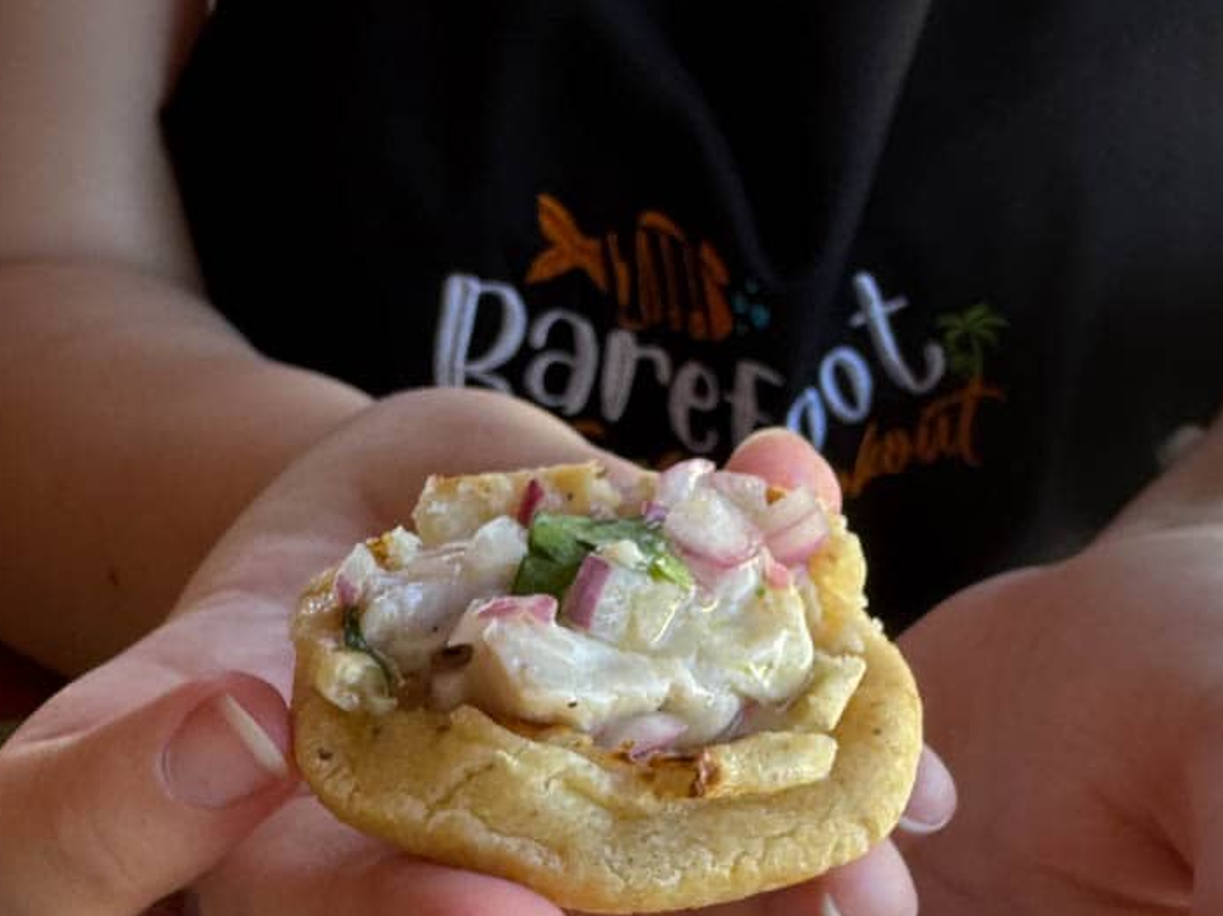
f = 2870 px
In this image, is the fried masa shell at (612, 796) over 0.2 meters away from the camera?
yes
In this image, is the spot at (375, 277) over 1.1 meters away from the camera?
no
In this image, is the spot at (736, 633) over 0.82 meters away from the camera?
no
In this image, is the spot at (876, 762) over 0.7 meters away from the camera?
no
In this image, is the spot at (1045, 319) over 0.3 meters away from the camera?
yes
